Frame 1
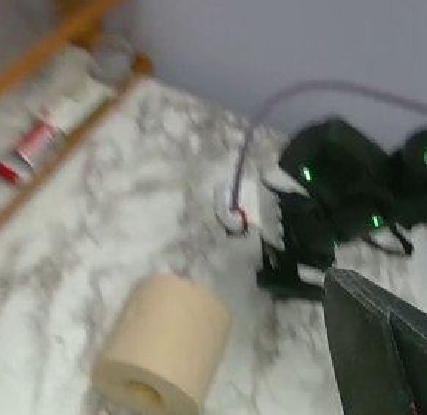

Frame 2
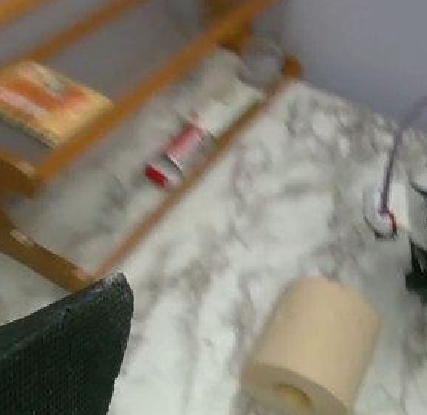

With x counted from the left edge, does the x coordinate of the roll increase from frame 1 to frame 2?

yes

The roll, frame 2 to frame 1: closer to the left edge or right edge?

left edge

